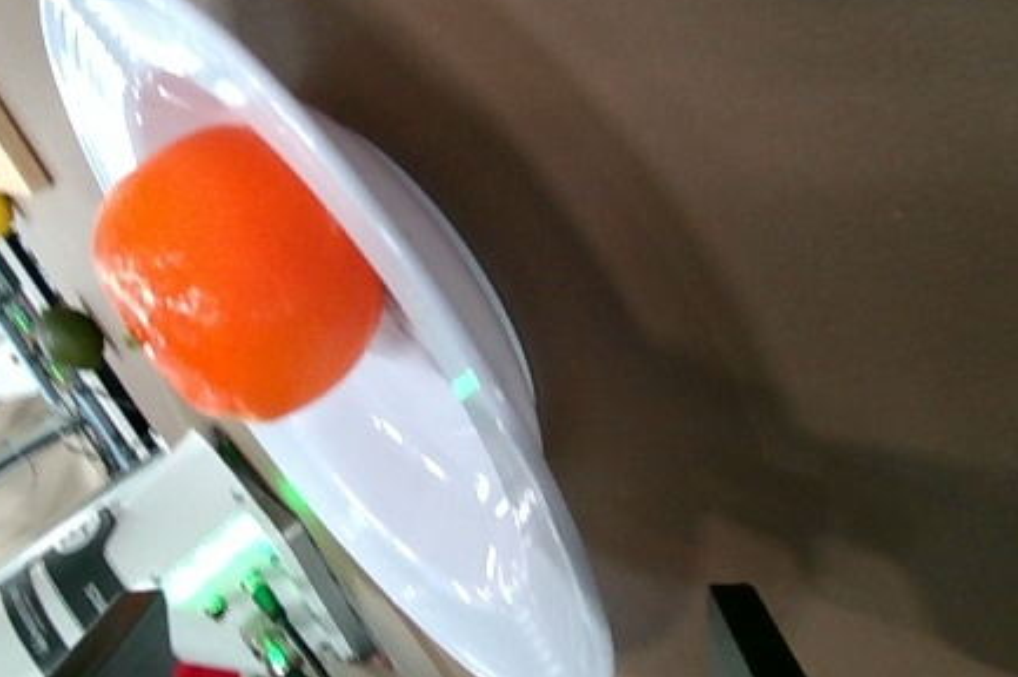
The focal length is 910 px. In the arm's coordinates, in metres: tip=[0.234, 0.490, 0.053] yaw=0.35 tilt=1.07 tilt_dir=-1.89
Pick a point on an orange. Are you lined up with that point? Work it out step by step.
Orange: pixel (248, 295)
Spot straight below the gripper: (639, 428)
Error right in the picture ≈ -0.080 m
Error up in the picture ≈ 0.005 m
Picture right, in the arm's axes = (cos(yaw), sin(yaw)) = (cos(0.35), sin(0.35)) = (0.939, 0.343)
Picture up, in the arm's axes = (-sin(yaw), cos(yaw)) = (-0.343, 0.939)
Move = error right × picture right + error up × picture up = -0.080 × (0.939, 0.343) + 0.005 × (-0.343, 0.939) = (-0.077, -0.023) m
Target = tip + move = (0.234, 0.490) + (-0.077, -0.023) = (0.157, 0.467) m
Length of the move = √((-0.077)² + (-0.023)²) = 0.080 m
Lined up (within 0.02 m)? 0.080 ≥ 0.02, so no
